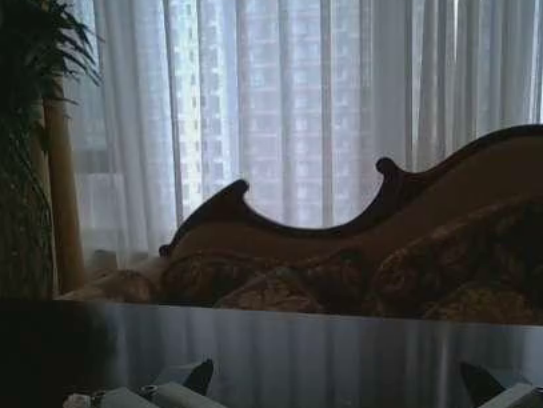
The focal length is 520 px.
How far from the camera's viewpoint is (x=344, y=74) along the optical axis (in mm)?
2418

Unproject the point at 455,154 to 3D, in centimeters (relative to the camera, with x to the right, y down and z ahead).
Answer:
(63.3, -17.3, 177.0)

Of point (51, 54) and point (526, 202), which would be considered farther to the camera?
point (51, 54)

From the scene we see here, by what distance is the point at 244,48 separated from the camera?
8.296ft

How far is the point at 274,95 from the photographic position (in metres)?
2.52

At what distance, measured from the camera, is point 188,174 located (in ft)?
8.78

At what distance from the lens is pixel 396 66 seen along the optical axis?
2355 millimetres

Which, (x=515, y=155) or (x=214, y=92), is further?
(x=214, y=92)

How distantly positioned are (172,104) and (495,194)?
5.346ft

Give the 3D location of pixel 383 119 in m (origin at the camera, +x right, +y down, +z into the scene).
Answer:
(0.514, -0.386, 2.394)

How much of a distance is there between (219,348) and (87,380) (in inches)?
5.54

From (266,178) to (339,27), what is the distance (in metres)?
0.77

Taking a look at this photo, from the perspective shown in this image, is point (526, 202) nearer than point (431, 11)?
Yes

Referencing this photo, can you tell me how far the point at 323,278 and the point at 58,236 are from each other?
1705 millimetres

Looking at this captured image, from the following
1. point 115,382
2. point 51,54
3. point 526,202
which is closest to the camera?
point 115,382

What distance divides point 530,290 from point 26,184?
1975 mm

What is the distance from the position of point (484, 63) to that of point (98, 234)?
6.938 feet

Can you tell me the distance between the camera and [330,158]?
8.102ft

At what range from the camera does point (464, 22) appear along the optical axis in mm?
2264

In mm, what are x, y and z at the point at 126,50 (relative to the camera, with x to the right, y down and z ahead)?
(-712, -757, 2709)

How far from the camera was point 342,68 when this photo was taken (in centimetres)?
242.0

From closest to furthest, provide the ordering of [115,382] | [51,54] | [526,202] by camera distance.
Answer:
[115,382]
[526,202]
[51,54]

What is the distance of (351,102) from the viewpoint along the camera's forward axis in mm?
2422
